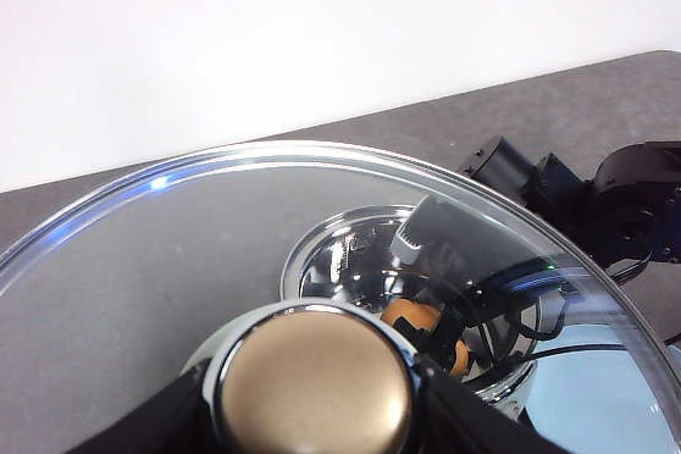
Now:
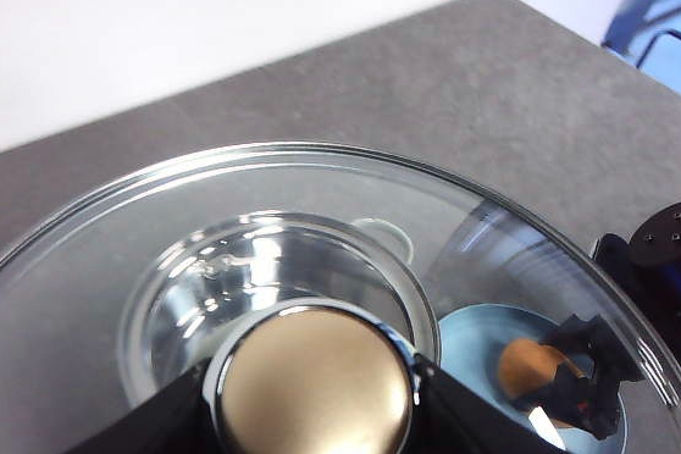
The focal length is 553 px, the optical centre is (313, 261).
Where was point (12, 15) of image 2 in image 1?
[240, 42]
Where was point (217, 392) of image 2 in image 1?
moved
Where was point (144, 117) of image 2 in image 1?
[322, 134]
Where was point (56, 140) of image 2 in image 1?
hidden
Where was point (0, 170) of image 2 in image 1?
hidden
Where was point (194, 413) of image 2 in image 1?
on the gripper
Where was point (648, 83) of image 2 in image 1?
out of view
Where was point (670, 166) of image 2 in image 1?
out of view
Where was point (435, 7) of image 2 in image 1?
[605, 62]
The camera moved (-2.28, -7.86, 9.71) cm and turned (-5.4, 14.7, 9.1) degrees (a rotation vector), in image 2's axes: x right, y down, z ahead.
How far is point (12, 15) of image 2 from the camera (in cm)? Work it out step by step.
Same point in image 1: (240, 42)
Lens distortion: small
With the camera's turn undone = (240, 42) rotated by (5.4, -14.7, -9.1) degrees = (37, -13)
Parallax in y = -13 - 15 = -28 px
Pixels from centre = -13 - 261 = -274 px
Depth = (focal length * move down - pixels from centre * move ahead) / parallax = (553 * (-7.86) - (-274) * 9.71) / (-28) = (-4346.58 - (-2660.54)) / (-28) = -1686.04 / (-28) = 60.2 cm
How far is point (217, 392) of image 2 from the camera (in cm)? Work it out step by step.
Same point in image 1: it moved, so can't triangulate
Estimated depth: about 10.4 cm
